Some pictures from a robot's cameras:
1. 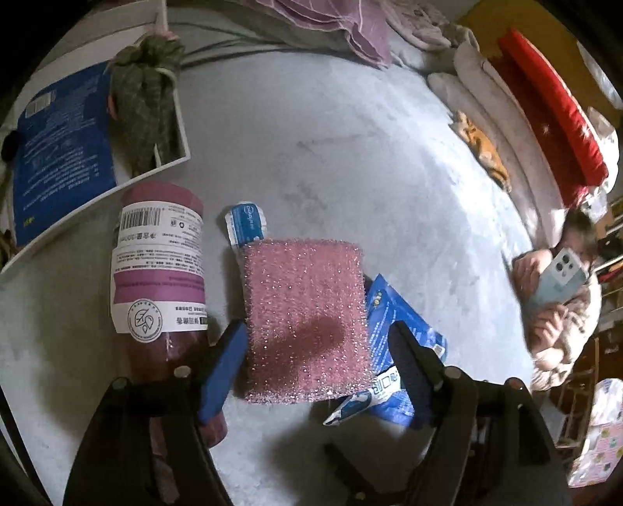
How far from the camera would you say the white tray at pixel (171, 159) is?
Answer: approximately 12.7 centimetres
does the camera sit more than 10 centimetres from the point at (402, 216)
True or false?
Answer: true
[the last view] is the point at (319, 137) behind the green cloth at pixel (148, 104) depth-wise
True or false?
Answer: true
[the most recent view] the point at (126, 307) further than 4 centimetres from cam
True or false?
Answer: true
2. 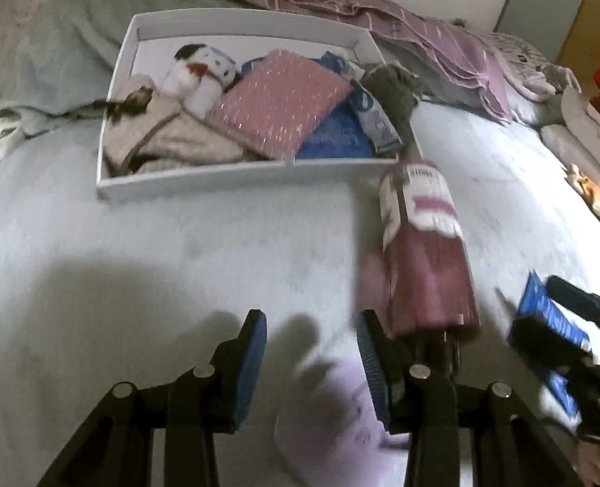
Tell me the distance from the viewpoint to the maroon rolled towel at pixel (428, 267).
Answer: approximately 13.7 centimetres
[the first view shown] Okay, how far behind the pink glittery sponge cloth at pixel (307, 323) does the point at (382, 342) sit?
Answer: approximately 3.7 centimetres
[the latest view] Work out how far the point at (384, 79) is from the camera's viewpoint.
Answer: approximately 20.4 centimetres
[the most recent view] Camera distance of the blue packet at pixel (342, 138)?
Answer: approximately 22.1 centimetres
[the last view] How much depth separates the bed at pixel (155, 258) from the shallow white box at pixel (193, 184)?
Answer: approximately 2.7 centimetres
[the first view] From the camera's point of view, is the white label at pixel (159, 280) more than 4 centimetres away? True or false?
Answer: true
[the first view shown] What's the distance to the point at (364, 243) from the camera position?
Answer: approximately 19.6 centimetres
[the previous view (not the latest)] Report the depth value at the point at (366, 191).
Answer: approximately 21.7 centimetres
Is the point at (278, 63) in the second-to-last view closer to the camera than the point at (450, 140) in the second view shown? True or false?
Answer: true
